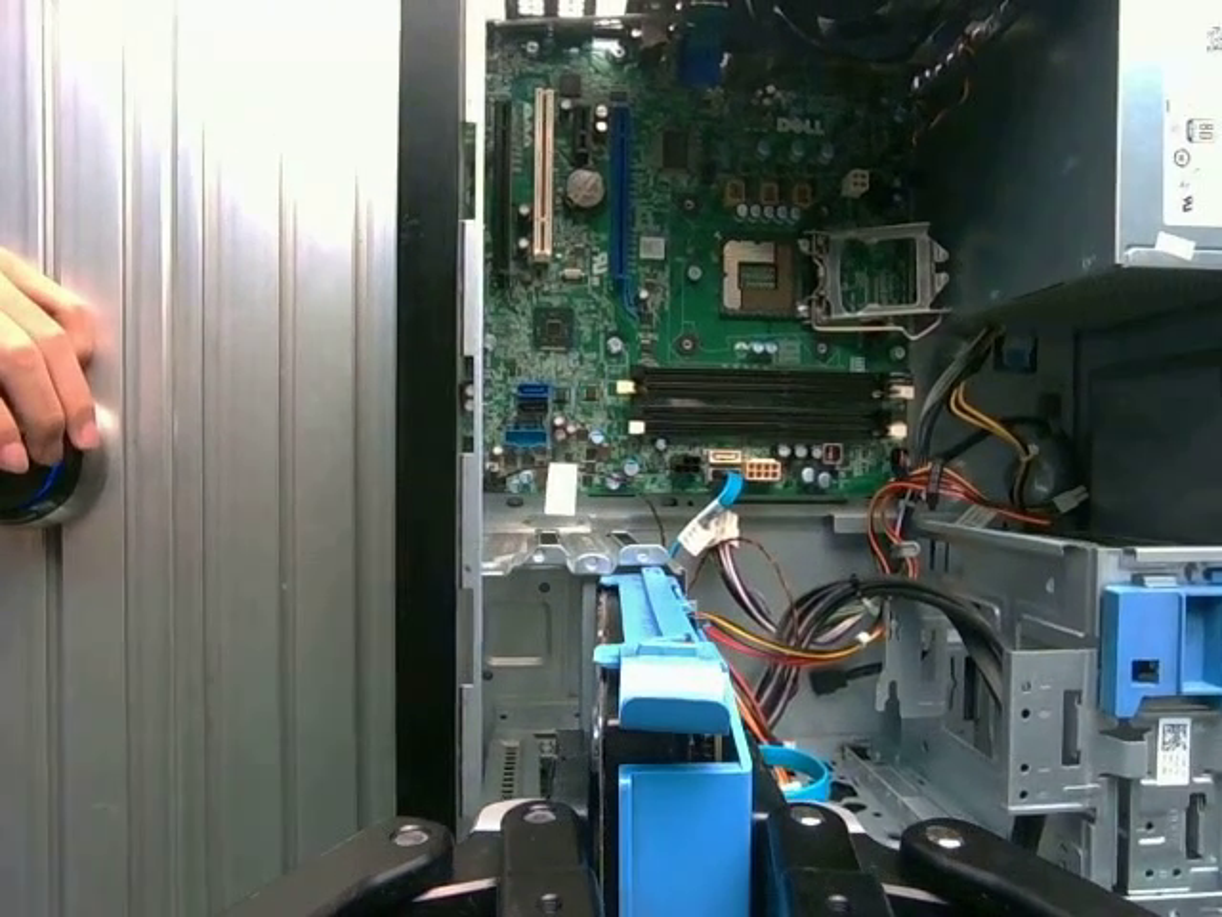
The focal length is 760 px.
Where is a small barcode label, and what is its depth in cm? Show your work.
Pixel: (1169, 744)
Edges: (1172, 719), (1172, 784)
Span in the image = 784 - 719 = 65 px
True span ~ 2.5 cm
Distance from the camera = focal length * true span / span in the image = 760 * 2.5 / 65 = 29.2 cm
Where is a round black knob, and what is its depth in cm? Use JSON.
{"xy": [44, 495], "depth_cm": 36.7}
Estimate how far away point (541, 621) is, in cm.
41.7
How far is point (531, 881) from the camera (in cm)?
9.0
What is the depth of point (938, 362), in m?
0.431
